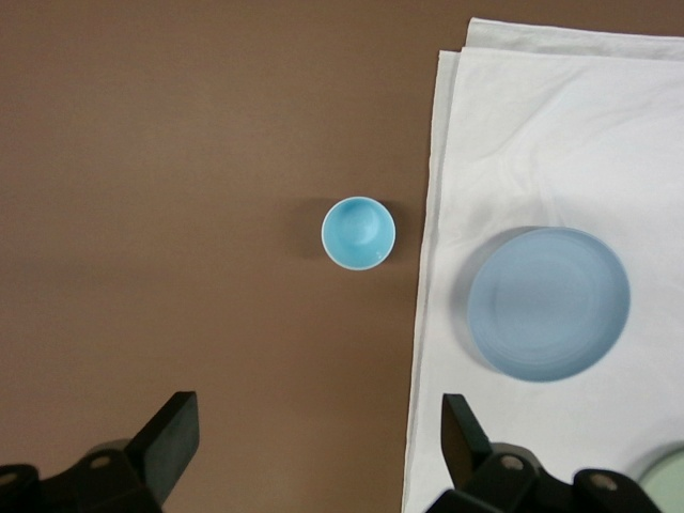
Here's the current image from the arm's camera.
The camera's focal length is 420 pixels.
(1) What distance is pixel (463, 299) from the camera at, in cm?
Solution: 52.4 centimetres
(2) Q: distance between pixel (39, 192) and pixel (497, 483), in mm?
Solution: 597 millimetres
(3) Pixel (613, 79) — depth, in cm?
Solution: 47.1 centimetres
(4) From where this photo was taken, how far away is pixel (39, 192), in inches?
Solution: 19.9 inches
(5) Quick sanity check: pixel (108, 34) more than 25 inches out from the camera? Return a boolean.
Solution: false
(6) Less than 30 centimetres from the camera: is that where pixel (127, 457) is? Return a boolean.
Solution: true
